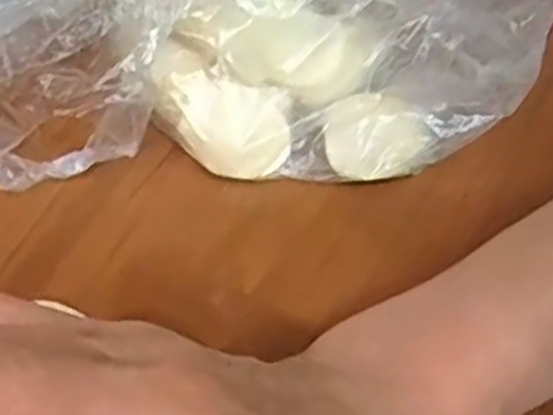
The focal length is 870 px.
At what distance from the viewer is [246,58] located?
1.351 ft

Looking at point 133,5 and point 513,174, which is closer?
point 133,5

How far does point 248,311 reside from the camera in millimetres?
356

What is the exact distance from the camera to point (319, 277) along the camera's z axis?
1.165 ft

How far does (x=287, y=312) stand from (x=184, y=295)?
4.5cm

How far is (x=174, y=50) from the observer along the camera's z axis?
1.277 feet

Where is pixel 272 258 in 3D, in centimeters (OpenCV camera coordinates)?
(-0.1, 2.1, 36.1)

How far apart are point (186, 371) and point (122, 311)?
172 mm

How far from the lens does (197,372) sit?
8.01 inches

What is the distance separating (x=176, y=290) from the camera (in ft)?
1.208

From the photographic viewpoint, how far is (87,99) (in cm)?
36.9

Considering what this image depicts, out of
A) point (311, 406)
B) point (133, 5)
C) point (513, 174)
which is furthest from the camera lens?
point (513, 174)

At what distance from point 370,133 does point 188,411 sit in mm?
208

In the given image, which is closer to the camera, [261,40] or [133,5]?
[133,5]

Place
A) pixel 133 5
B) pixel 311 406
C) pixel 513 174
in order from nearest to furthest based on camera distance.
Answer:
pixel 311 406
pixel 133 5
pixel 513 174

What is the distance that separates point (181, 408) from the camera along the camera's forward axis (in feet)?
0.635

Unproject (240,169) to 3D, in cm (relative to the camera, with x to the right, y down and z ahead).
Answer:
(-1.6, -1.7, 39.6)

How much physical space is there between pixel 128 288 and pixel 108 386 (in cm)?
18.3

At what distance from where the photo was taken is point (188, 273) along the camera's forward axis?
1.216 ft

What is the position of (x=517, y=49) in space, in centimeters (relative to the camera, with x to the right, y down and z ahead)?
(11.6, -7.6, 40.8)

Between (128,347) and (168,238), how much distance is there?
174mm

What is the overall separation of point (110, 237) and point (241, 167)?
0.065 meters
